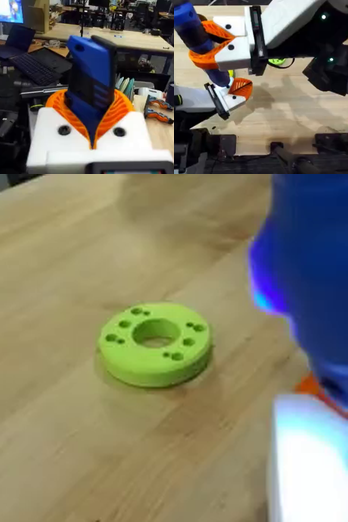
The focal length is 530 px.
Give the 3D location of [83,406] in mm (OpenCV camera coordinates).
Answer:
(-65, 43, 405)

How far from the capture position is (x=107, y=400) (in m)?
0.41

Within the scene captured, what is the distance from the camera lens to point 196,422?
1.271 feet

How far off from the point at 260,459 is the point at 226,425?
1.49 inches

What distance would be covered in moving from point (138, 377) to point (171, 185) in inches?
15.39

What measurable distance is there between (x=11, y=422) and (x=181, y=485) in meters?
0.13

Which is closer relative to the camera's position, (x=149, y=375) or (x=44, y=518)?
(x=44, y=518)

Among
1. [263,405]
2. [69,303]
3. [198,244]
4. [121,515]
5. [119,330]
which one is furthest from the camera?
[198,244]

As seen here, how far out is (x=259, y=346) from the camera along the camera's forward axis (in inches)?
17.73

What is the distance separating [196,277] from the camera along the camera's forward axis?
53.9 cm

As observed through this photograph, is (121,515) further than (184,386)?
No

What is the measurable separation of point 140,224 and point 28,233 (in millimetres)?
123

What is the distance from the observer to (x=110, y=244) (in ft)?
1.95

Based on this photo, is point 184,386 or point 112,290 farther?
point 112,290

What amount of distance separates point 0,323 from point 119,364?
0.14 meters

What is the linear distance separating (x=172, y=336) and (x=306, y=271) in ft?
1.13

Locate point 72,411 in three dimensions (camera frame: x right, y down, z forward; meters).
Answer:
(-0.072, 0.046, 0.403)

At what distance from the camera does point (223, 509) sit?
1.083 ft

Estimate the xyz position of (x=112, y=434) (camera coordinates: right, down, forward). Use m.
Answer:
(-0.042, 0.060, 0.383)

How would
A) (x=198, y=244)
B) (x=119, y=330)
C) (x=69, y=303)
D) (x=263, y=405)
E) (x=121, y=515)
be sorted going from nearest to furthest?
(x=121, y=515) < (x=263, y=405) < (x=119, y=330) < (x=69, y=303) < (x=198, y=244)

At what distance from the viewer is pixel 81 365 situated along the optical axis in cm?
44.1

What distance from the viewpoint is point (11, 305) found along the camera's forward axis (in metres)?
0.51

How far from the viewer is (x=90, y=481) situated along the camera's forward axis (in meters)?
0.35
